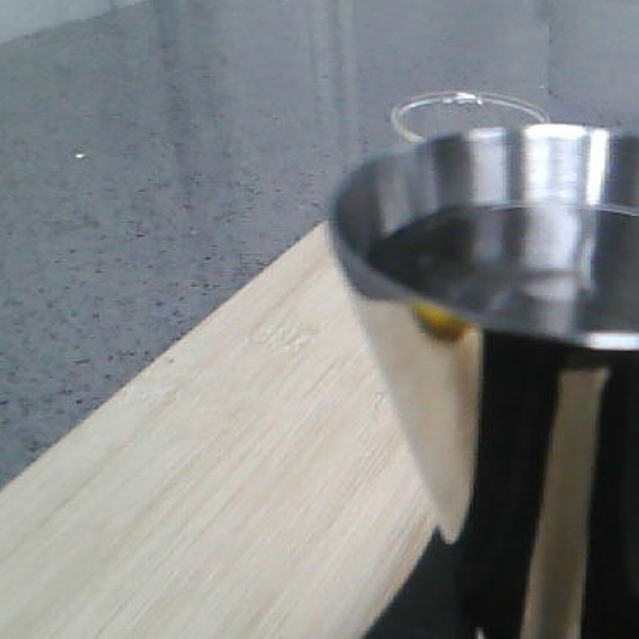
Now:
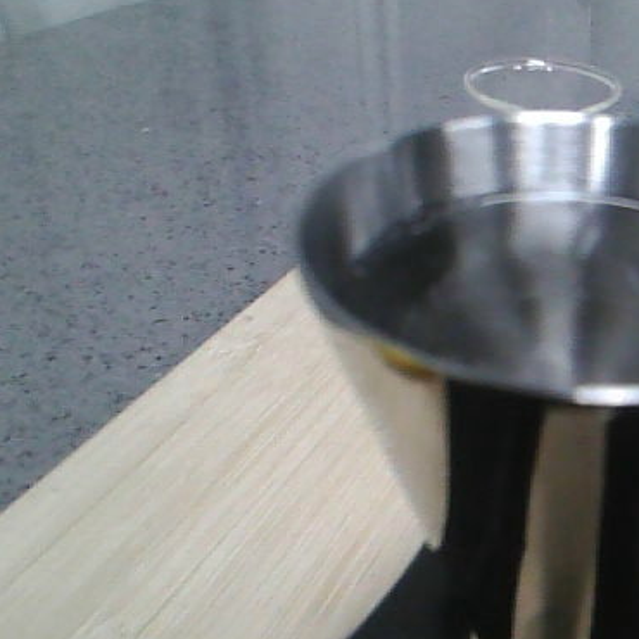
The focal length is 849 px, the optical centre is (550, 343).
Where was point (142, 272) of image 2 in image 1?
[67, 308]
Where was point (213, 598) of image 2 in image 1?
out of view
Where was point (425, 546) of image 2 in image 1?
on the gripper
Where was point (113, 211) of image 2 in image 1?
[40, 244]
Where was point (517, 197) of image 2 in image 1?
moved
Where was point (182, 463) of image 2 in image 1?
[90, 519]
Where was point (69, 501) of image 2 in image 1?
out of view
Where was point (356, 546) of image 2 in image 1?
[267, 605]
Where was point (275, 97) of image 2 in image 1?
[216, 120]
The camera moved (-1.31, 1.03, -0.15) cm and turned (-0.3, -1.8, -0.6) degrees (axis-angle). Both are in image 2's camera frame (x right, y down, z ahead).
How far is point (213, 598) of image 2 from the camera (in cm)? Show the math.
Match in image 1: out of view, so can't triangulate
Estimated depth ~ 17.8 cm
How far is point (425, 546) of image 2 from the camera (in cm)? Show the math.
Match in image 1: it moves with the camera, so can't triangulate
Estimated depth ~ 10.4 cm
